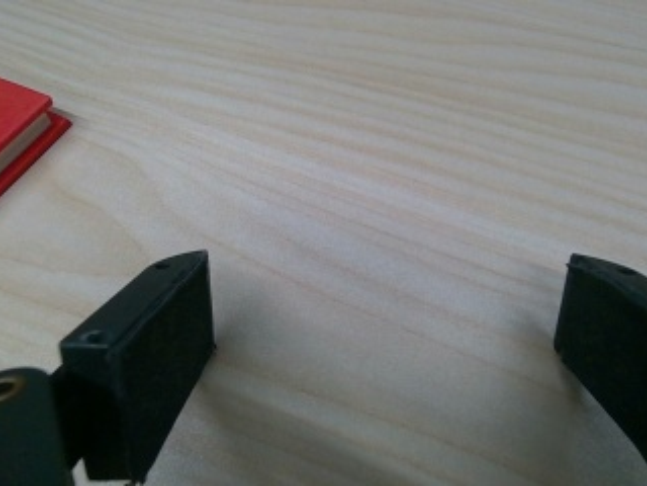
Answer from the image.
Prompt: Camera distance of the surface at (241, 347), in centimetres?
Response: About 10.1 centimetres.

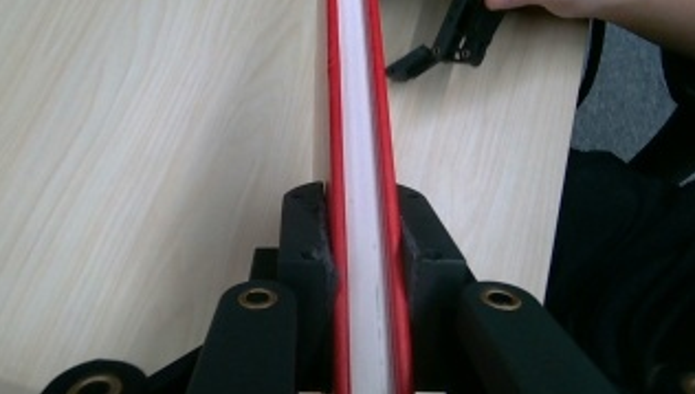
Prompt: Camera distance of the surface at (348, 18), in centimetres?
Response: About 10.9 centimetres.

